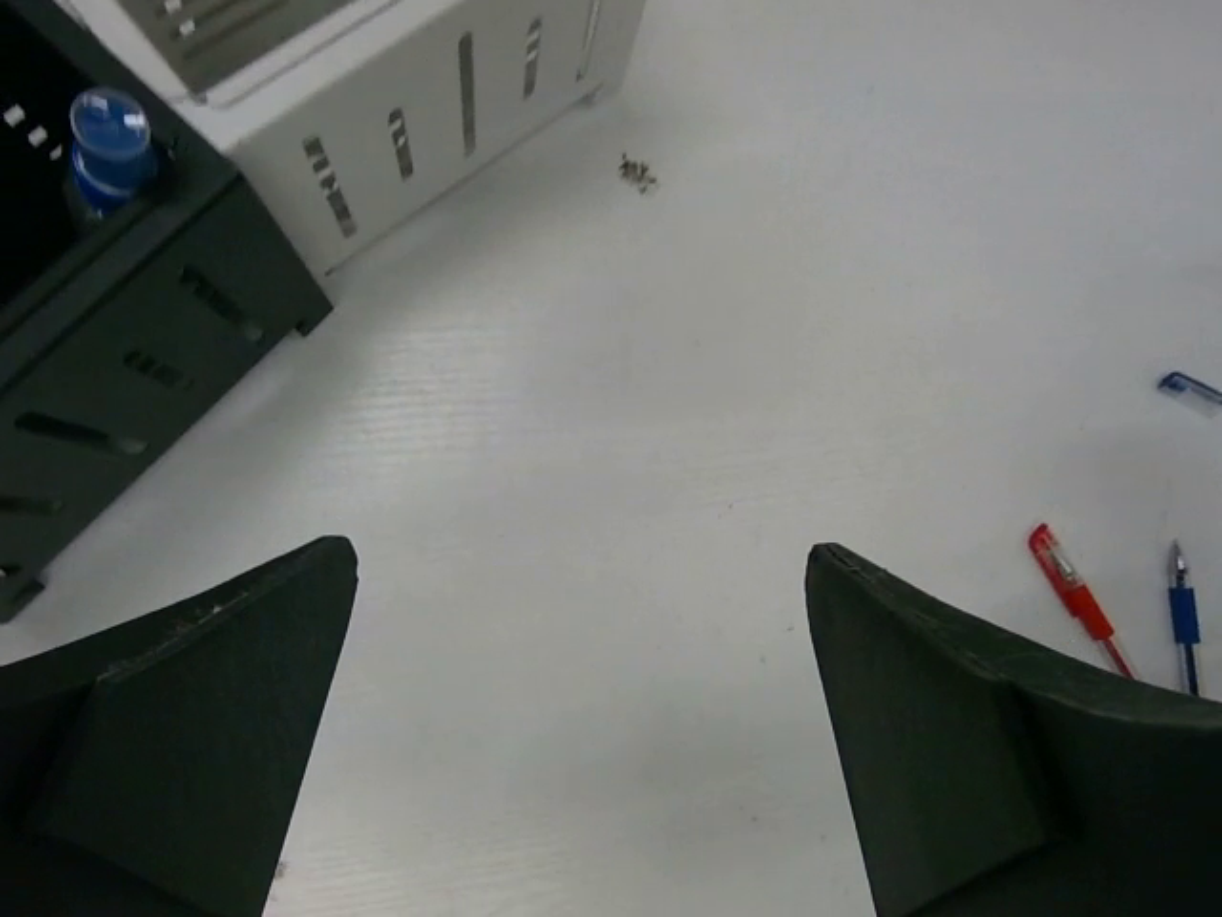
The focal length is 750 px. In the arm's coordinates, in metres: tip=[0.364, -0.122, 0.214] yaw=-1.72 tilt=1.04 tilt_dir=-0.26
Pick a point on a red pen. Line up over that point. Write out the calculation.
Red pen: pixel (1072, 591)
Spot straight below the gripper: (510, 569)
Offset right in the image ≈ 0.282 m
Offset up in the image ≈ -0.009 m
Image right, in the arm's axes = (cos(yaw), sin(yaw)) = (cos(-1.72), sin(-1.72)) = (-0.149, -0.989)
Image up, in the arm's axes = (-sin(yaw), cos(yaw)) = (0.989, -0.149)
Move = offset right × image right + offset up × image up = 0.282 × (-0.149, -0.989) + (-0.009) × (0.989, -0.149) = (-0.051, -0.278) m
New position = tip + move = (0.364, -0.122) + (-0.051, -0.278) = (0.313, -0.400) m
Length of the move = √((-0.051)² + (-0.278)²) = 0.283 m
Lined up before moving (within 0.02 m)? 0.283 ≥ 0.02, so no
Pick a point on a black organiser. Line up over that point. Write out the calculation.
Black organiser: pixel (134, 319)
Spot straight below the gripper: (510, 569)
Offset right in the image ≈ -0.122 m
Offset up in the image ≈ 0.071 m
Image right, in the arm's axes = (cos(yaw), sin(yaw)) = (cos(-1.72), sin(-1.72)) = (-0.149, -0.989)
Image up, in the arm's axes = (-sin(yaw), cos(yaw)) = (0.989, -0.149)
Move = offset right × image right + offset up × image up = -0.122 × (-0.149, -0.989) + 0.071 × (0.989, -0.149) = (0.088, 0.110) m
New position = tip + move = (0.364, -0.122) + (0.088, 0.110) = (0.452, -0.012) m
Length of the move = √(0.088² + 0.110²) = 0.141 m
Lined up before moving (within 0.02 m)? 0.141 ≥ 0.02, so no
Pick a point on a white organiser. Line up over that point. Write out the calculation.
White organiser: pixel (358, 113)
Spot straight below the gripper: (510, 569)
Offset right in the image ≈ -0.061 m
Offset up in the image ≈ 0.145 m
Image right, in the arm's axes = (cos(yaw), sin(yaw)) = (cos(-1.72), sin(-1.72)) = (-0.149, -0.989)
Image up, in the arm's axes = (-sin(yaw), cos(yaw)) = (0.989, -0.149)
Move = offset right × image right + offset up × image up = -0.061 × (-0.149, -0.989) + 0.145 × (0.989, -0.149) = (0.152, 0.039) m
New position = tip + move = (0.364, -0.122) + (0.152, 0.039) = (0.516, -0.083) m
Length of the move = √(0.152² + 0.039²) = 0.157 m
Lined up before moving (within 0.02 m)? 0.157 ≥ 0.02, so no
